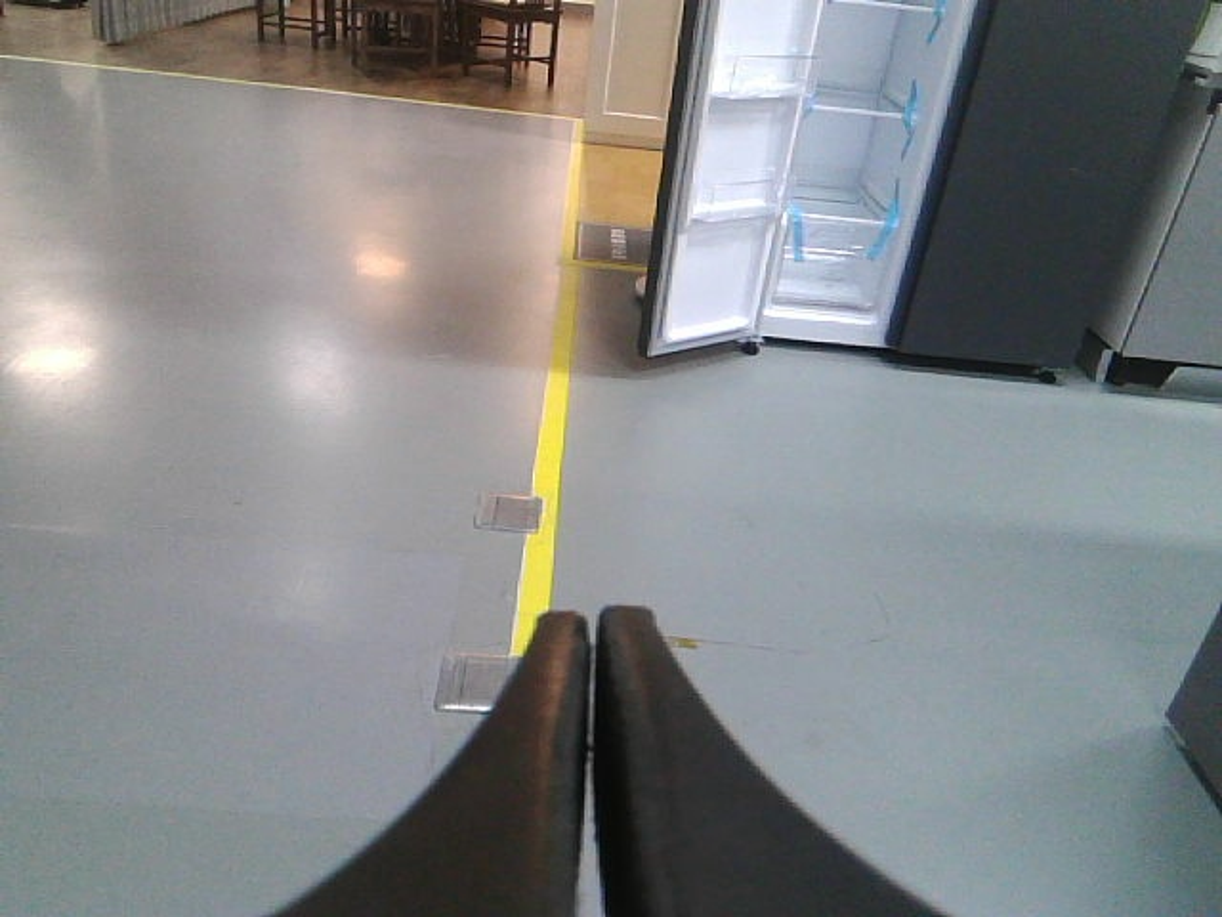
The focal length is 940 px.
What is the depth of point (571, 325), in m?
2.58
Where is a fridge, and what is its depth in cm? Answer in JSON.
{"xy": [905, 176], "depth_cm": 245.0}
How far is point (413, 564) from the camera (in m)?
1.59
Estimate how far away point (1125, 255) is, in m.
2.51
